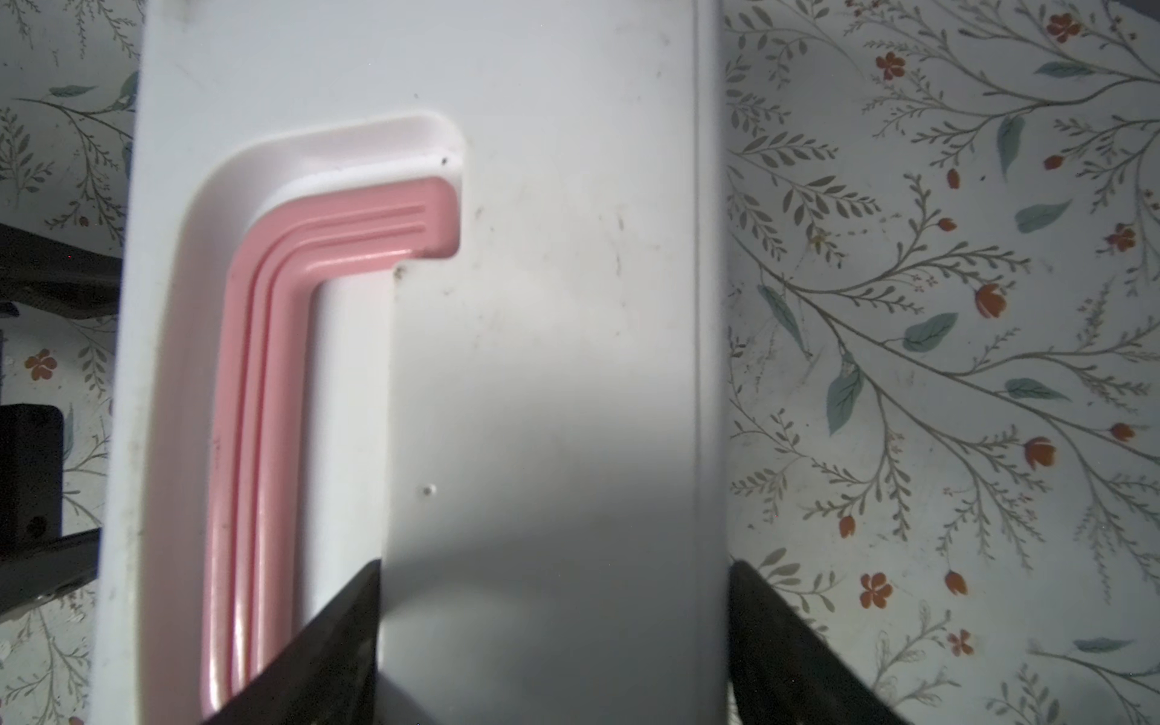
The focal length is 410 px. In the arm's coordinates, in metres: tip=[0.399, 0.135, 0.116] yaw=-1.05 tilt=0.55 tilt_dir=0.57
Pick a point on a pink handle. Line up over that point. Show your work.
Pink handle: at (348, 232)
Spot straight below the gripper: (555, 586)
Gap right in the picture ~ -0.048 m
Gap up in the picture ~ 0.076 m
Picture right, in the arm's axes = (cos(yaw), sin(yaw)) = (cos(-1.05), sin(-1.05)) = (0.498, -0.867)
Picture up, in the arm's axes = (-sin(yaw), cos(yaw)) = (0.867, 0.498)
Move = gap right * picture right + gap up * picture up = -0.048 * (0.498, -0.867) + 0.076 * (0.867, 0.498) = (0.042, 0.079) m
New position = tip + move = (0.399, 0.135) + (0.042, 0.079) = (0.441, 0.214) m
Distance to move = sqrt(0.042**2 + 0.079**2) = 0.089 m
Lined up before moving (within 0.02 m)? 0.089 >= 0.02, so no
